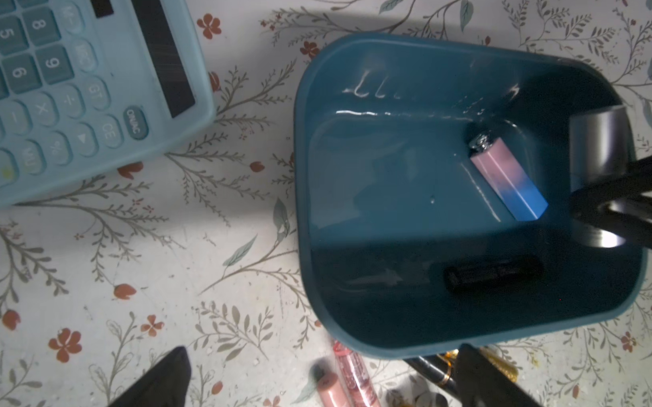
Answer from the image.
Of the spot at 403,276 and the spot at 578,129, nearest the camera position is the spot at 578,129.
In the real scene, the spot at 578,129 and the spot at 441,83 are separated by 8.3 centimetres, point to point.
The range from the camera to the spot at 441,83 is 19.5 centimetres.
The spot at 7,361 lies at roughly 14.5 centimetres from the camera.
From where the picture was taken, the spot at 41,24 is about 14.7 centimetres away.
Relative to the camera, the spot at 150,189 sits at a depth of 17.3 centimetres.
